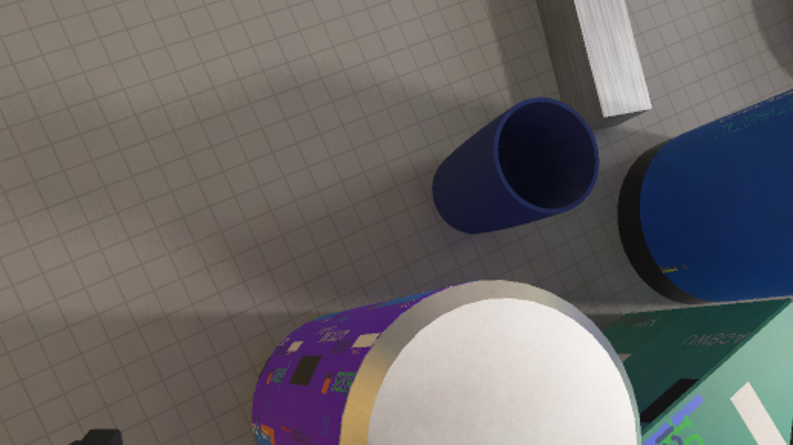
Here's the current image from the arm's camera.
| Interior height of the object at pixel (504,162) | 5.0 cm |
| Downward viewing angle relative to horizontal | 69° |
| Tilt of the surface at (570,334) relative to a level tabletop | 0° |
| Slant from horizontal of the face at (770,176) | 90° |
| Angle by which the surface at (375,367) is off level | 45° |
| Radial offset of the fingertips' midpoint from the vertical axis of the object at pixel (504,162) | 10.1 cm |
